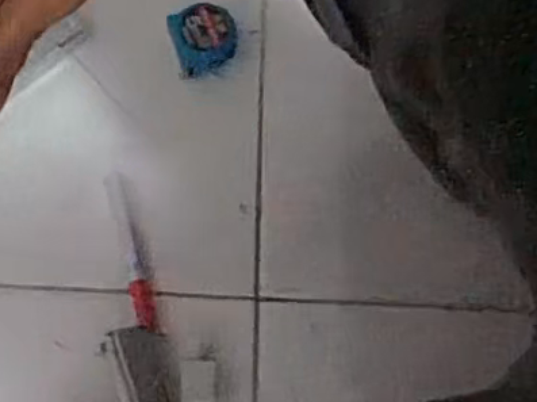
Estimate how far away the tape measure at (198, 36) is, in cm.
72.4
